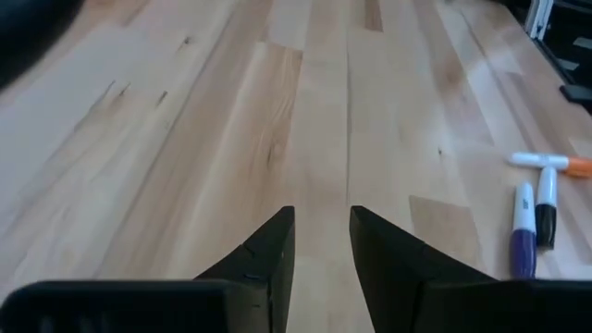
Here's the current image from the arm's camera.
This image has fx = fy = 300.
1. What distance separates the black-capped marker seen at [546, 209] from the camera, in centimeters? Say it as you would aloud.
Twenty-one centimetres.
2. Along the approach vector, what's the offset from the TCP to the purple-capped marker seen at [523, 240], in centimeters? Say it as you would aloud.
Six centimetres.
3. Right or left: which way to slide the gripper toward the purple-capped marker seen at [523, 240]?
Right.
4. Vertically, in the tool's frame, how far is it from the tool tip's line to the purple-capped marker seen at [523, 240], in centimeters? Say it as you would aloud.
Five centimetres down.
